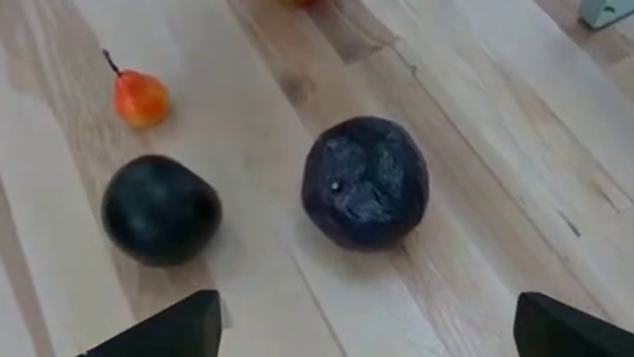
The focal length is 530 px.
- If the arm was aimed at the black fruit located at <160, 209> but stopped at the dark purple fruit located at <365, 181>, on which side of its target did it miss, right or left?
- right
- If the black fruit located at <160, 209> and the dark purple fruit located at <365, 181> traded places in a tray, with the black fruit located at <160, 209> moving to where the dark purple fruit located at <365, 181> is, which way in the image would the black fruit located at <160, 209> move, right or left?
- right
